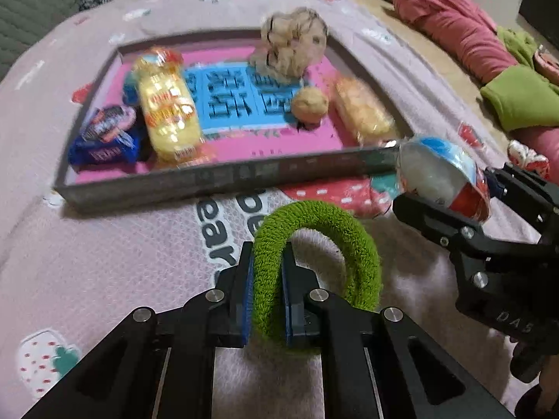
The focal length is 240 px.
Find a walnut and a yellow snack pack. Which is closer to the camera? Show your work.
Walnut: pixel (309, 104), depth ≈ 19.6 cm
Yellow snack pack: pixel (166, 107), depth ≈ 16.0 cm
Compare the depths: 16.0 < 19.6
Closer: yellow snack pack
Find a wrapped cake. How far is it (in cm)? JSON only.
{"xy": [364, 112], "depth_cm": 19.2}
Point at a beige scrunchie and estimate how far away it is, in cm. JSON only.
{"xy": [293, 38], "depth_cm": 23.5}
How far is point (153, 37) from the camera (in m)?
0.246
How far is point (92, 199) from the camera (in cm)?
14.0
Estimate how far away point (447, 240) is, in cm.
9.0
